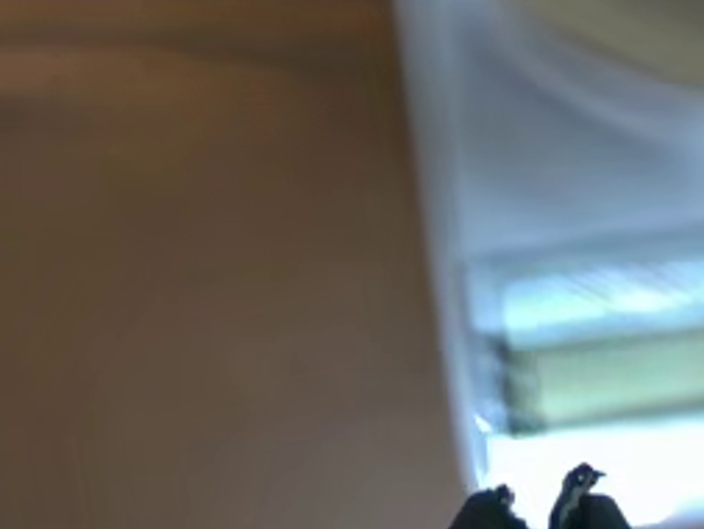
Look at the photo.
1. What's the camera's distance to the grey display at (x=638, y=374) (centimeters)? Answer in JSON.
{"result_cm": 19.0}
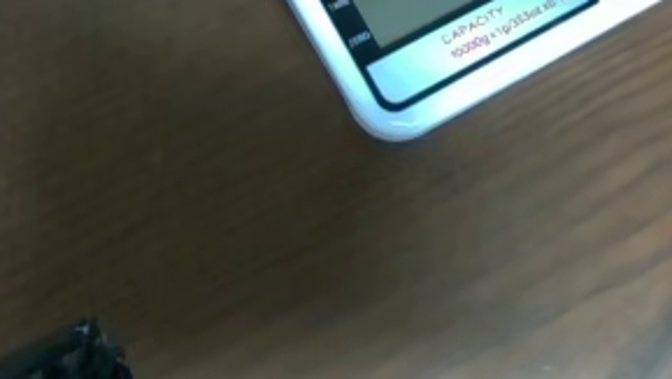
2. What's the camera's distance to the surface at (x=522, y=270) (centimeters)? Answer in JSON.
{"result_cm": 19.7}
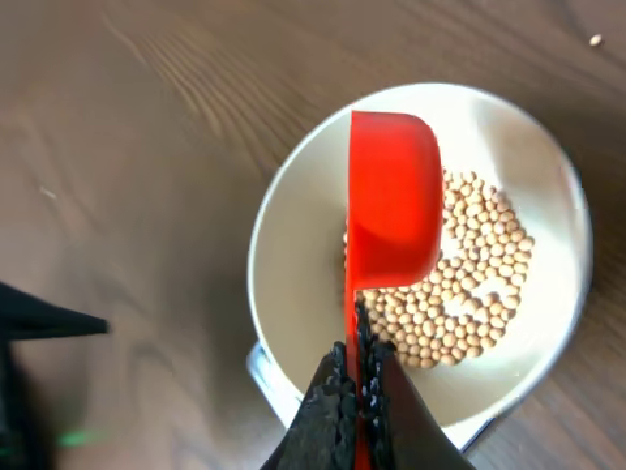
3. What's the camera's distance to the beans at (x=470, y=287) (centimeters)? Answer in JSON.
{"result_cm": 22.8}
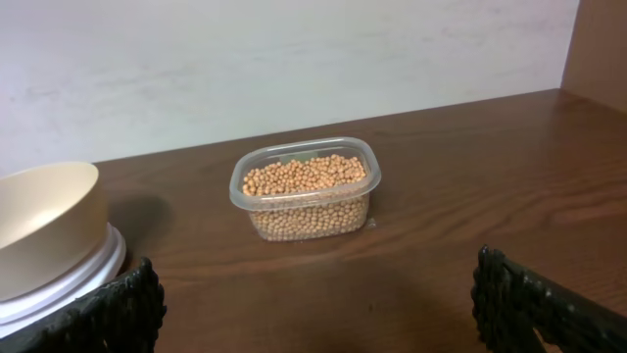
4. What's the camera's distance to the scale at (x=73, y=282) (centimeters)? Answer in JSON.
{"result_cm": 29.9}
